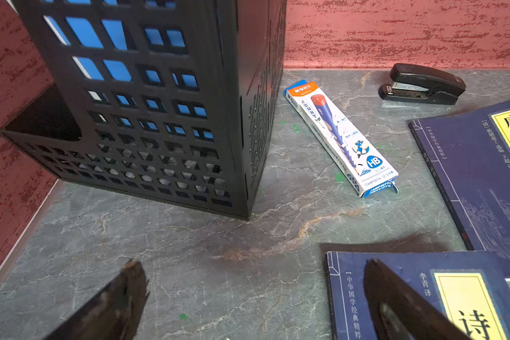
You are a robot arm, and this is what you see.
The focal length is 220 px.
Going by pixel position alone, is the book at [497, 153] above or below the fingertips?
above

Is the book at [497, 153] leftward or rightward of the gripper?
right

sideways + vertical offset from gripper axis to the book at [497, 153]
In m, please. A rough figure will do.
right 0.29 meters, down 0.04 meters

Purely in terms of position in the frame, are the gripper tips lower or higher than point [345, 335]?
higher

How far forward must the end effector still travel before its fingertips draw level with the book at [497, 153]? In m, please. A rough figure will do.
about 0.17 meters

